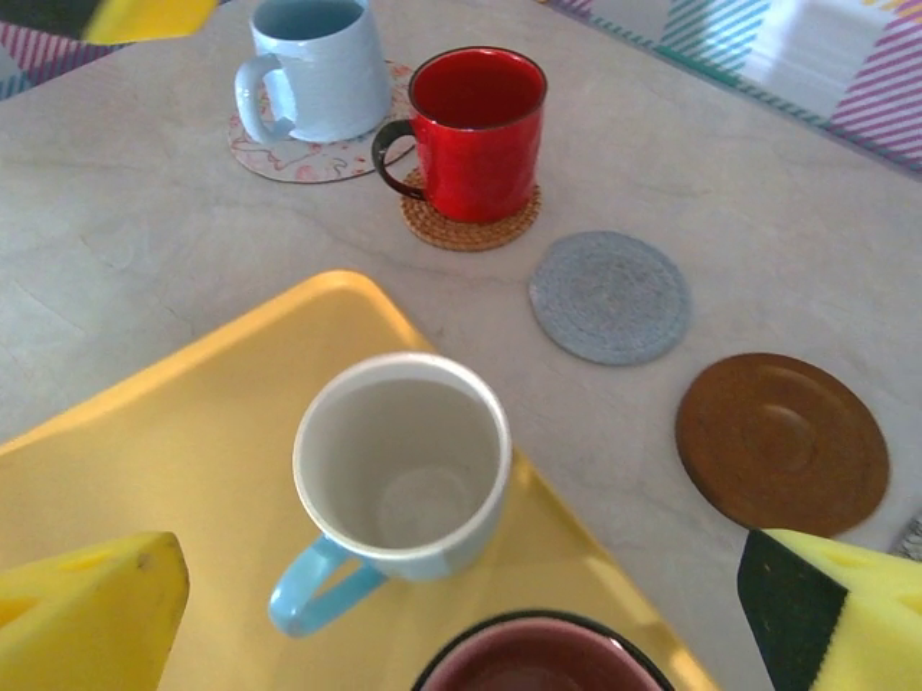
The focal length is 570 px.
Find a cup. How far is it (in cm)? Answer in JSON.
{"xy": [476, 97], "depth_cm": 40.3}
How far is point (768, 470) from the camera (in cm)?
30.2
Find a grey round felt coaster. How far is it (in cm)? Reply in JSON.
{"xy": [610, 295], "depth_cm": 37.1}
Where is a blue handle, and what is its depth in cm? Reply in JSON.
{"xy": [298, 612], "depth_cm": 19.8}
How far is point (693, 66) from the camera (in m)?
0.54
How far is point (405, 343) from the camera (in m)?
0.36
